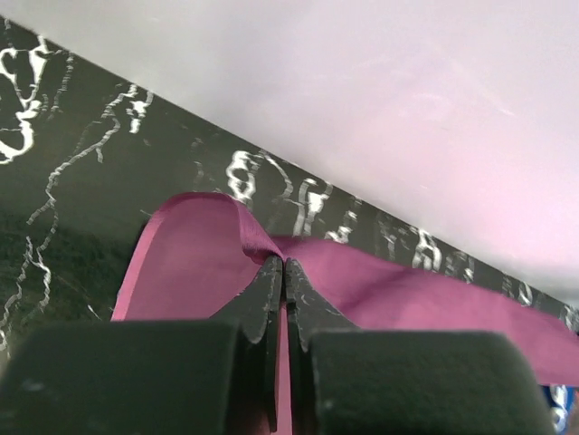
- Guess how far pixel (x=322, y=72) is from the lens.
[A] 5.1 in
[B] 12.7 in
[C] 8.0 in
[D] 20.1 in
- C
- distance camera pixel (x=25, y=93)
[A] 8.9 in
[B] 4.3 in
- A
- Let me know the depth of pixel (x=410, y=205).
[A] 27.4 in
[B] 13.8 in
[C] 3.5 in
[D] 6.9 in
- B
- How far away from the viewer does pixel (x=483, y=282) sit?
[A] 8.0 in
[B] 11.9 in
[C] 17.8 in
[D] 5.4 in
- C
